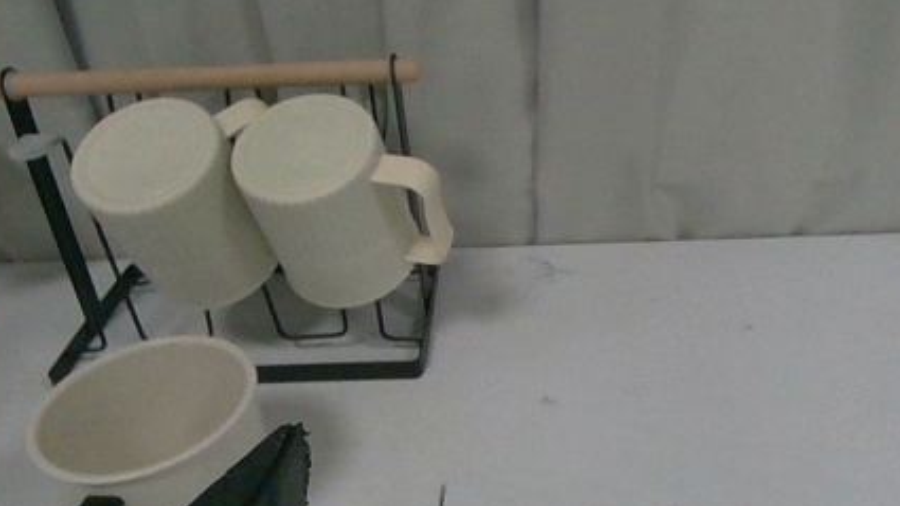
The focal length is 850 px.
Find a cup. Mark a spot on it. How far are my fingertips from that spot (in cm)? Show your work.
Where the fingertips would meet: pixel (615, 430), depth ≈ 10.0 cm
Cup: pixel (325, 189), depth ≈ 41.2 cm
Ahead = object depth - fingertip depth = 41.2 - 10.0 = 31.2 cm
Right of the fingertips ≈ -11.7 cm
Down from the fingertips ≈ -4.8 cm
Distance = sqrt(ahead^2 + right^2 + down^2) = sqrt(31.2^2 + (-11.7)^2 + (-4.8)^2) = 33.7 cm
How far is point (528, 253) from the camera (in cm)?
63.9
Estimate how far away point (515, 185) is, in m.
0.606
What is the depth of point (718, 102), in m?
0.562
